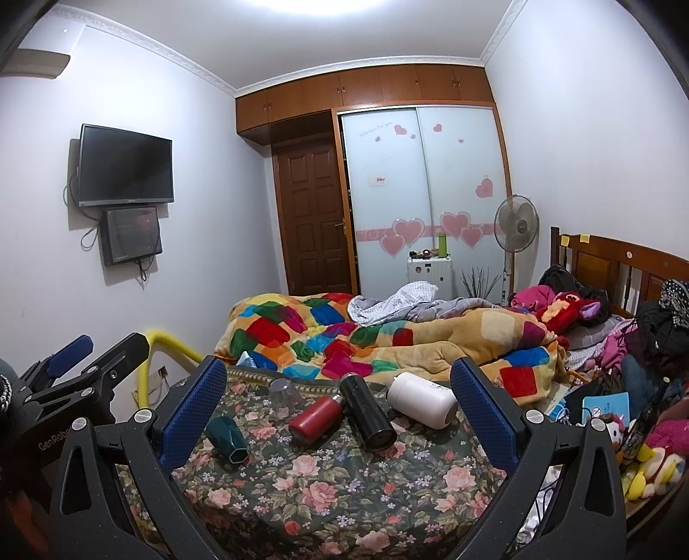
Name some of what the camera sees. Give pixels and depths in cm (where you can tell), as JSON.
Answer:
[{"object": "dark green cup", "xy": [228, 440], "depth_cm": 40.5}, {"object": "clear glass", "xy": [284, 395]}, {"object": "wooden headboard", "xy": [611, 263]}, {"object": "white cup", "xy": [422, 399], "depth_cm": 44.1}, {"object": "red bottle", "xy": [316, 420], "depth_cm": 45.7}, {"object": "black flask", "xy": [367, 412], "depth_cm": 45.2}]

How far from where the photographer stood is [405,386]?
18.90 inches

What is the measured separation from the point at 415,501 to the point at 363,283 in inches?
85.32

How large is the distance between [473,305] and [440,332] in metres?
0.225

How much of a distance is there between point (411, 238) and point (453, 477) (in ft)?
6.905

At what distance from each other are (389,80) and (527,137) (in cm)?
129.8

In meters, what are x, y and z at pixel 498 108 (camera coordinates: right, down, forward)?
(1.494, -1.615, 1.696)

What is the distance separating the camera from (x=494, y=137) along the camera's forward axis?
1.834 m

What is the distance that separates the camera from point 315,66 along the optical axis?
1884mm

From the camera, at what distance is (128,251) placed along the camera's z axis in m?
1.067

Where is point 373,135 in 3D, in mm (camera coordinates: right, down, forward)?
(334, -1328, 2080)

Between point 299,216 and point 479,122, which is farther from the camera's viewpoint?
point 299,216

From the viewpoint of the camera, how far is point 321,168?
2817 mm

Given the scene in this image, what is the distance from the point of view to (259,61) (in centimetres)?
162.6

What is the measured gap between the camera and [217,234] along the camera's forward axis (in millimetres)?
2015

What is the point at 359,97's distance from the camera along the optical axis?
196.0 cm

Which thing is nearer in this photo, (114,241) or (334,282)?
(114,241)

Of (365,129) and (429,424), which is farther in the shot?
(365,129)
